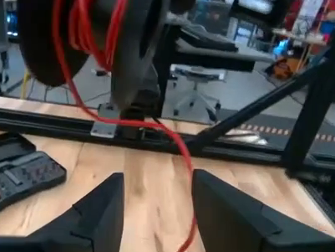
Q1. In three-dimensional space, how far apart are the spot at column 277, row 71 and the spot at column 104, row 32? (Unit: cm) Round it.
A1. 525 centimeters

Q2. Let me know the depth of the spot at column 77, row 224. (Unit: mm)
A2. 60 millimeters

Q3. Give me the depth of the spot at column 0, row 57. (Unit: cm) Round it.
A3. 291 centimeters

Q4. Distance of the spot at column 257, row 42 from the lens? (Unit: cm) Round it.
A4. 539 centimeters

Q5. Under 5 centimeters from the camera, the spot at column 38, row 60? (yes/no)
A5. no

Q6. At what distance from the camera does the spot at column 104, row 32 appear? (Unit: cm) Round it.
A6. 9 centimeters

